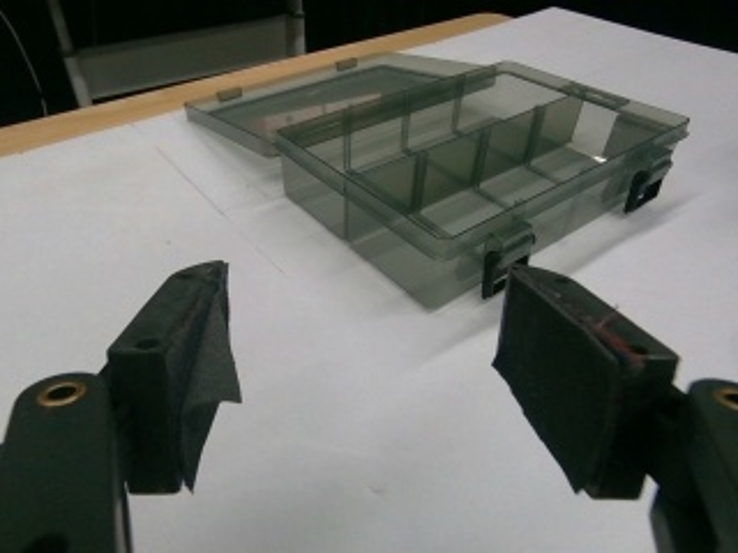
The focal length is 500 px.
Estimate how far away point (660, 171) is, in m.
0.27
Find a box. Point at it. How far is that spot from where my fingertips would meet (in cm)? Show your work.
Where the fingertips would meet: pixel (359, 310), depth ≈ 11.4 cm
Box: pixel (483, 173), depth ≈ 30.1 cm
Ahead = object depth - fingertip depth = 30.1 - 11.4 = 18.7 cm
Right of the fingertips ≈ 9.1 cm
Down from the fingertips ≈ -7.0 cm
Total distance = √(ahead² + right² + down²) = √(18.7² + 9.1² + (-7.0)²) = 21.9 cm
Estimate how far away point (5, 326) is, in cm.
22.3
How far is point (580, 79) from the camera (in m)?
0.44
